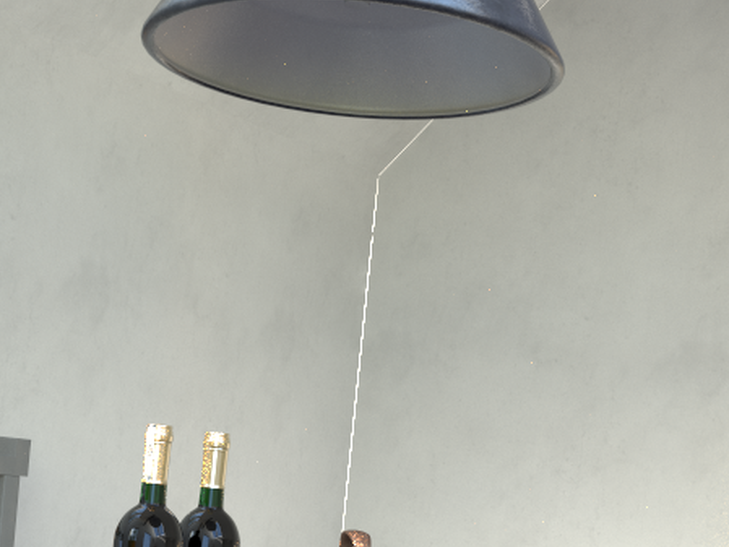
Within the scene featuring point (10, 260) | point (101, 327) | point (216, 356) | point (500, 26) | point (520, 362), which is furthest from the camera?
point (520, 362)

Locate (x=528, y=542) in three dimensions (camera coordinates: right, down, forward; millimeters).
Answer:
(635, 1043, 5519)

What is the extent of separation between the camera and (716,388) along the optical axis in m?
5.24

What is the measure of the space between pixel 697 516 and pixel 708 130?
140cm

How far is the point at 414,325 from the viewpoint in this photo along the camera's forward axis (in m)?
5.97

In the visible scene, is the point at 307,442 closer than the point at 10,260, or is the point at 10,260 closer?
the point at 10,260

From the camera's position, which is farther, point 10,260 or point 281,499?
point 281,499

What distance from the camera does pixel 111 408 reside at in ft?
15.7

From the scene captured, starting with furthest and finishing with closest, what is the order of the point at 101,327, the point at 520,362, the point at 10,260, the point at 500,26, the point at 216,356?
1. the point at 520,362
2. the point at 216,356
3. the point at 101,327
4. the point at 10,260
5. the point at 500,26

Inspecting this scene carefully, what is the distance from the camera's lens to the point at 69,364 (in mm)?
4637

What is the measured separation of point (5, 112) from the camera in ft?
14.5

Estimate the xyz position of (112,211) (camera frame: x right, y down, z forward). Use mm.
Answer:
(-840, -207, 4825)

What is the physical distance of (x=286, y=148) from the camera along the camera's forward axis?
5.65 meters

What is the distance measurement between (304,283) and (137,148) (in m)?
1.08

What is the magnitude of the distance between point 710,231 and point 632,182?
0.37 metres

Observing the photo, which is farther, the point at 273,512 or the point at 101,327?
the point at 273,512

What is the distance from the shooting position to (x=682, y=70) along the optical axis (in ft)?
18.2

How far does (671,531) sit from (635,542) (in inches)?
5.6

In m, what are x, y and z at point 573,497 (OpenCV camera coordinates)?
(0.79, 0.85, 5.45)

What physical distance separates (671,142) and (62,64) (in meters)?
2.26

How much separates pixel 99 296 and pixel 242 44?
126 inches

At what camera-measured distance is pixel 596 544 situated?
5.37 meters

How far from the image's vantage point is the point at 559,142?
5.76 m
